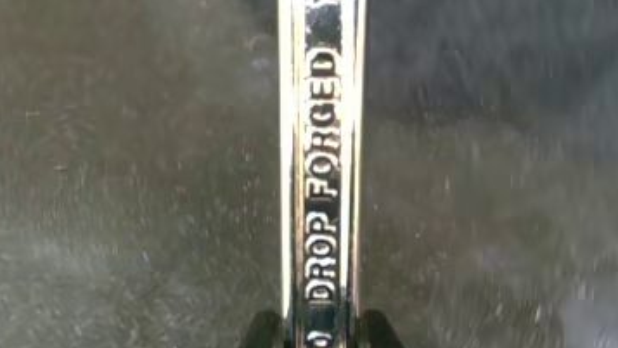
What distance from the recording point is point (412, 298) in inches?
11.05

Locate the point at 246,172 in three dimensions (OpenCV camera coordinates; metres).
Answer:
(-0.036, -0.001, 0.326)

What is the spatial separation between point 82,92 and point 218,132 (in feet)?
0.37

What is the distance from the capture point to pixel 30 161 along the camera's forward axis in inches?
14.50

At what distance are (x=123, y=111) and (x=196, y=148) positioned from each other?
0.205 feet

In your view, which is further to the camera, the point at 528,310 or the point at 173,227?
the point at 173,227

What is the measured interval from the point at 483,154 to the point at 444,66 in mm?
59

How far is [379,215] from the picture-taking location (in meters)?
0.30

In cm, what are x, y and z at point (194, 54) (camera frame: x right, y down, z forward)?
(-7.6, -7.9, 36.7)

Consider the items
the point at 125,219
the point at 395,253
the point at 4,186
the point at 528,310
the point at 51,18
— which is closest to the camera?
the point at 528,310

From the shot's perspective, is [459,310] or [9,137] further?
[9,137]

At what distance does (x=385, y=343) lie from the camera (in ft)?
0.28

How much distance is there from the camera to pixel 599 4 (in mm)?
309

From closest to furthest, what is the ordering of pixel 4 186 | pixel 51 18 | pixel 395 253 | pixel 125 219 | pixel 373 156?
1. pixel 395 253
2. pixel 373 156
3. pixel 125 219
4. pixel 4 186
5. pixel 51 18

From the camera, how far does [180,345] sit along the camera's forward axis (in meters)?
0.30

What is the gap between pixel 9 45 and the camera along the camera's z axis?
1.361ft

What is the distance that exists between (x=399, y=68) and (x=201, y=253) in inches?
6.11

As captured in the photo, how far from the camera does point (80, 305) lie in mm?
321

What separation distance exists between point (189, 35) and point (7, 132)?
14.3 centimetres

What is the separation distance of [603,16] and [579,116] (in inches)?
2.50

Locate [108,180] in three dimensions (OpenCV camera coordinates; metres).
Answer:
(-0.124, 0.004, 0.346)

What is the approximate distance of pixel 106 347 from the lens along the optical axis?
30.9 centimetres

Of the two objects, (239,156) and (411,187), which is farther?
(239,156)
